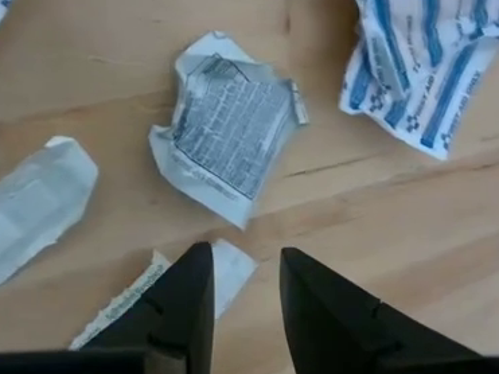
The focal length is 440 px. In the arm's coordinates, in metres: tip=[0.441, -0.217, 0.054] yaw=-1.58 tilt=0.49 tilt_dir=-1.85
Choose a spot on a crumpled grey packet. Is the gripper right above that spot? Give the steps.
Crumpled grey packet: pixel (229, 124)
Spot straight below the gripper: (198, 208)
Gap right in the picture ≈ 0.009 m
Gap up in the picture ≈ 0.027 m
Picture right, in the arm's axes = (cos(yaw), sin(yaw)) = (cos(-1.58), sin(-1.58)) = (-0.009, -1.000)
Picture up, in the arm's axes = (-sin(yaw), cos(yaw)) = (1.000, -0.009)
Move = gap right * picture right + gap up * picture up = 0.009 * (-0.009, -1.000) + 0.027 * (1.000, -0.009) = (0.027, -0.009) m
Goal = tip + move = (0.441, -0.217) + (0.027, -0.009) = (0.468, -0.226) m
Distance to move = sqrt(0.027^2 + (-0.009)^2) = 0.028 m
Lined up (within 0.02 m)? 0.028 >= 0.02, so no
